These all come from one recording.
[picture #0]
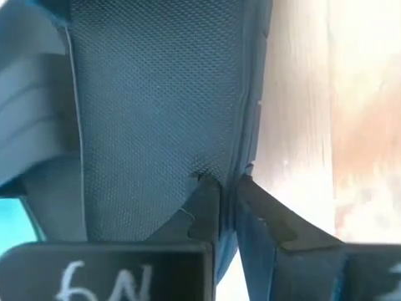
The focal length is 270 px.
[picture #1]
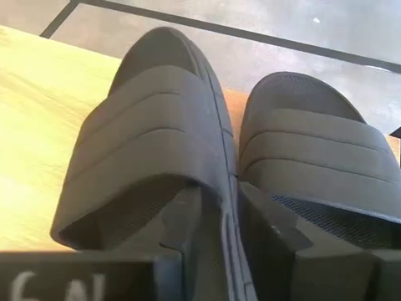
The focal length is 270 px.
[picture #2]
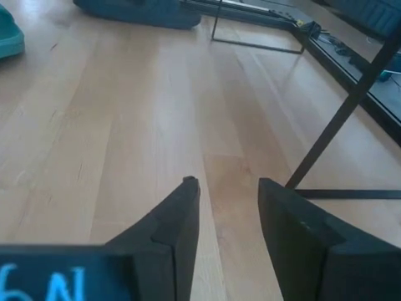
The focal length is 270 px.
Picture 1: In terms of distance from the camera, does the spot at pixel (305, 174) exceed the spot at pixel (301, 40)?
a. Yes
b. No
b

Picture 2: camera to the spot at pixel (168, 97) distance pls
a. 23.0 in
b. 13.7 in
b

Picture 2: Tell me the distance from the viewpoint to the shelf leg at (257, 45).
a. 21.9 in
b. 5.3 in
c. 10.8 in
a

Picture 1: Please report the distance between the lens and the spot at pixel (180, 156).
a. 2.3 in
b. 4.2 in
b

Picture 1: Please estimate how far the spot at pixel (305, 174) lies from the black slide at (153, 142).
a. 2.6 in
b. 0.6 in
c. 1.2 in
a

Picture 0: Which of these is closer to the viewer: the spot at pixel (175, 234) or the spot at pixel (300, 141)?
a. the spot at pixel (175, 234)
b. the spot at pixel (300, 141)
a

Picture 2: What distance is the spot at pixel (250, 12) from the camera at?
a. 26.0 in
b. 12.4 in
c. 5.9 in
a

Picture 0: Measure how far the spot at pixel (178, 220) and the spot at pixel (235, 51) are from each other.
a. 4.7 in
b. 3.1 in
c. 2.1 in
b

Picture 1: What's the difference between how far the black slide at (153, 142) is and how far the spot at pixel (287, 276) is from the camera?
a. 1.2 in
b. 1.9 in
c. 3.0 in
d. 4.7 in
b

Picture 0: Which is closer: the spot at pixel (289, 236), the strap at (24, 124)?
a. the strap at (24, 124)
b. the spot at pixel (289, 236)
b

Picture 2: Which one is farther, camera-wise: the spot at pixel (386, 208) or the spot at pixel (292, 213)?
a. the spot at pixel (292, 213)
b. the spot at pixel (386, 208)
b

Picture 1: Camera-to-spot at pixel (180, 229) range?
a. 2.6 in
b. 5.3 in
a

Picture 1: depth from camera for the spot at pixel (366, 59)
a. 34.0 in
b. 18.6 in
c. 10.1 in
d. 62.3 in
d

